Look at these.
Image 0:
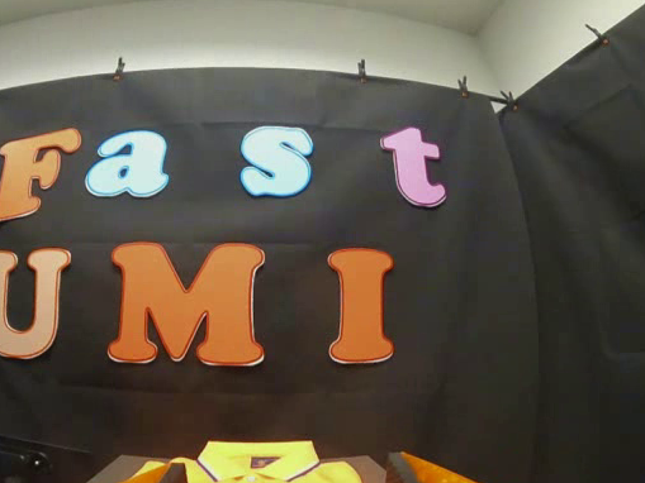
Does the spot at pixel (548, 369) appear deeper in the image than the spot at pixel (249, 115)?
No.
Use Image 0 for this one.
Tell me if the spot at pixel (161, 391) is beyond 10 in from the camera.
Yes.
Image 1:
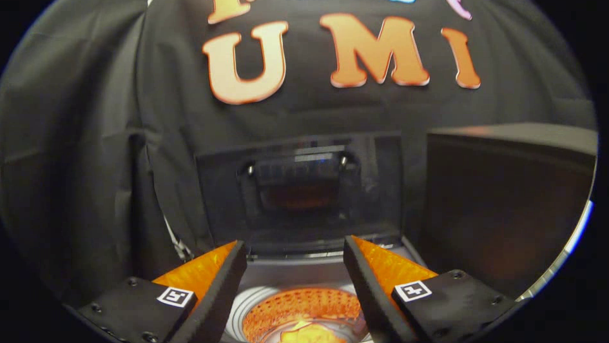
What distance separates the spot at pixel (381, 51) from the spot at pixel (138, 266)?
Best guess: 50.2 in.
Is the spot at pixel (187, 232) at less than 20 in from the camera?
No.
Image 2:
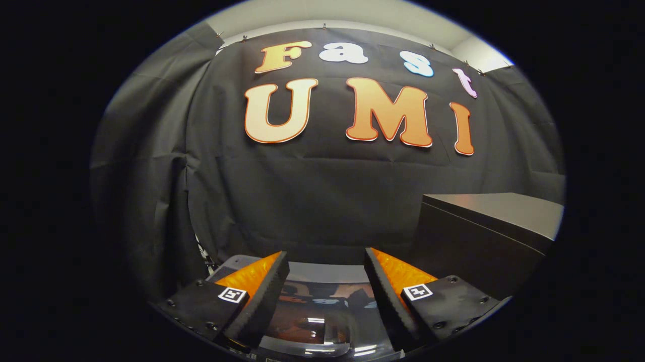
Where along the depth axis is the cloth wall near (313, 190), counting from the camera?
Looks like 24.6 in.
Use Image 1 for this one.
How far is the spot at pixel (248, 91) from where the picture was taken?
Close to 26.0 in.
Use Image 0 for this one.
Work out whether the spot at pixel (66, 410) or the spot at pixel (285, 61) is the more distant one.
The spot at pixel (285, 61).
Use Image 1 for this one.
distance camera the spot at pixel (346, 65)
Approximately 24.0 in.
